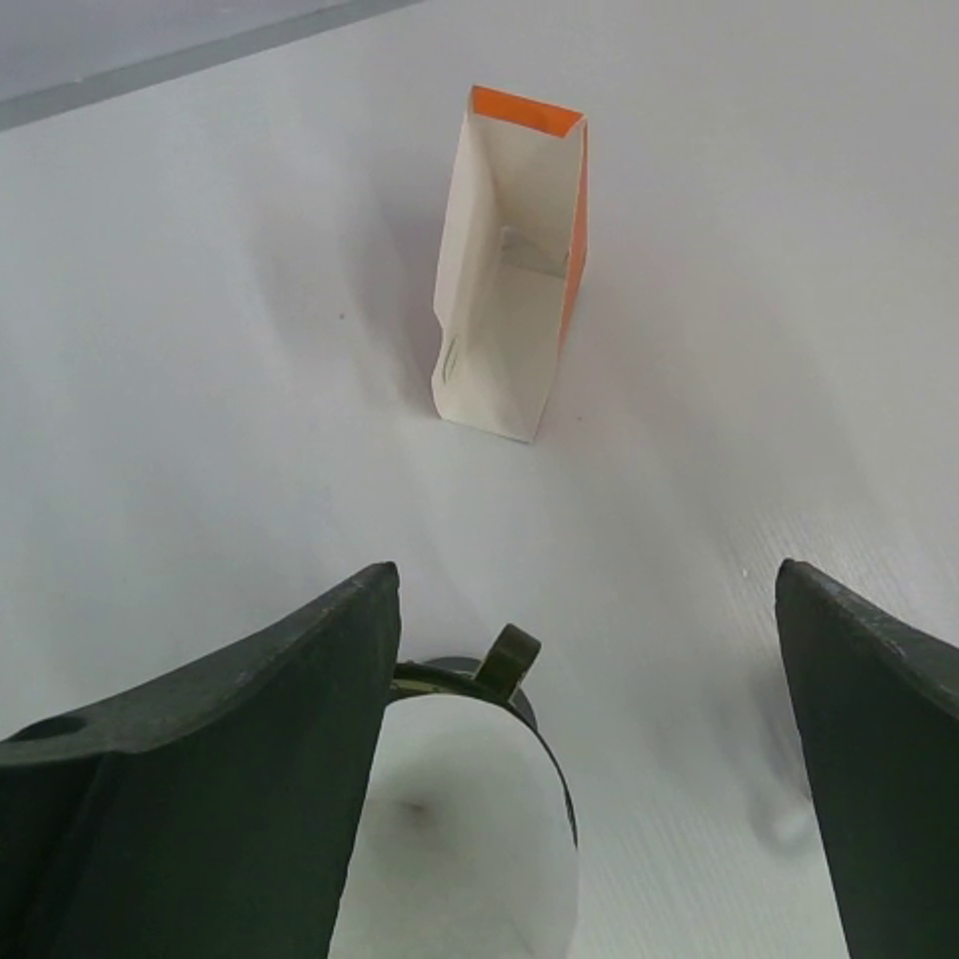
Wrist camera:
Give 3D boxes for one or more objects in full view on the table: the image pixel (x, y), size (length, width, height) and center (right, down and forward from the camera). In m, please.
orange and white box: [512, 250]; [0.118, 0.065, 0.133]; [0.015, -0.097, 0.400] m

